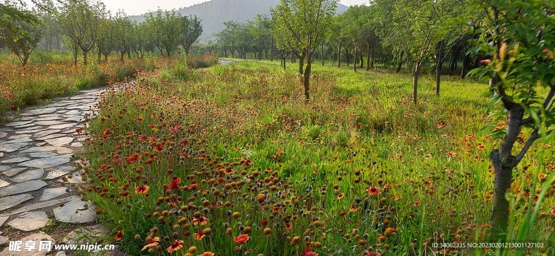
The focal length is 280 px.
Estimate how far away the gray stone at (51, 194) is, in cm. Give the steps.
Edges: (39, 199), (67, 192)
Actual size ~ 32.5 cm
Size in pixels = sqrt((67 - 39)**2 + (199 - 192)**2) = 29 px
Depth = focal length * actual size / size in pixels = 280 * 32.5 / 29 = 313.8 cm
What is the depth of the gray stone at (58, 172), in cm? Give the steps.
Edges: (45, 179), (74, 167)
Actual size ~ 41.1 cm
Size in pixels = sqrt((74 - 45)**2 + (179 - 167)**2) = 31 px
Depth = focal length * actual size / size in pixels = 280 * 41.1 / 31 = 371.2 cm
